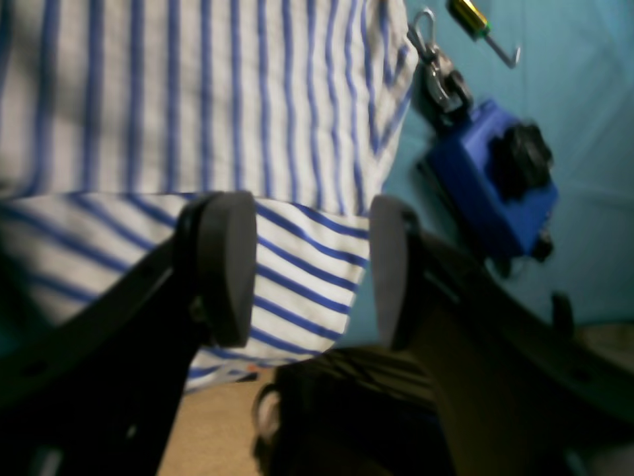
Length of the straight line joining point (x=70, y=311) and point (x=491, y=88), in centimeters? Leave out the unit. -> 39.2
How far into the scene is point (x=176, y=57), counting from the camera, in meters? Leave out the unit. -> 0.176
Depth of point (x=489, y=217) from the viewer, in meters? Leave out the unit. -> 0.308
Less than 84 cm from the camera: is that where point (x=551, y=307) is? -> yes
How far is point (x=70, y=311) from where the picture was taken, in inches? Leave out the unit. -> 5.9
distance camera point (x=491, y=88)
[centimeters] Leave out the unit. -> 36.2
